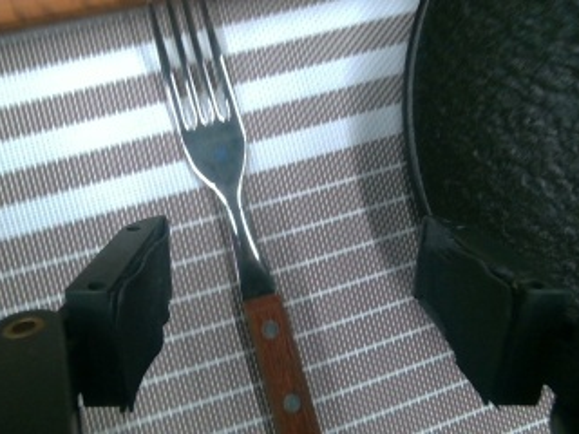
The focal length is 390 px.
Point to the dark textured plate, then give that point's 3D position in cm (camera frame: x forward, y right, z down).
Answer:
(536,116), at (15.8, 9.4, -3.9)

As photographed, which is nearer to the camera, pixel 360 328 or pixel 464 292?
pixel 464 292

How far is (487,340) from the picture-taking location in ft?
0.253

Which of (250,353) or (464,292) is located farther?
(250,353)

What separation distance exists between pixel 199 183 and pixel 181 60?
4.6 cm

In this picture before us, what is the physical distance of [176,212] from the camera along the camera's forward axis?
0.460 feet

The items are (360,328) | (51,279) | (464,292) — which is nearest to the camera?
(464,292)

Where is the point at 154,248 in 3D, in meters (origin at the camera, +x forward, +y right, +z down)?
(0.084, -0.030, 0.007)

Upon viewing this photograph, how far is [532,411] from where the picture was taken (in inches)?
6.39

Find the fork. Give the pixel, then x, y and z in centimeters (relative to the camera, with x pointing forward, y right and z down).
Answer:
[225,163], at (14.2, -2.4, -1.9)

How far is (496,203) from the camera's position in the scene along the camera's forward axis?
0.495ft

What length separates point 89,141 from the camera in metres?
0.135

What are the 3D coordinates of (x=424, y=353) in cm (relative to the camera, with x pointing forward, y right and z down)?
(15.7, 5.2, 5.3)

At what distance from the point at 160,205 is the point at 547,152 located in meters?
0.149

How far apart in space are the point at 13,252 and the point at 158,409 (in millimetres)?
76

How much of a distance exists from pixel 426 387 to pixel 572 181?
0.098 m

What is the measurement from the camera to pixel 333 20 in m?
0.153

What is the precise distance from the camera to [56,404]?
0.154ft

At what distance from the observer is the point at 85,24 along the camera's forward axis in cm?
13.5
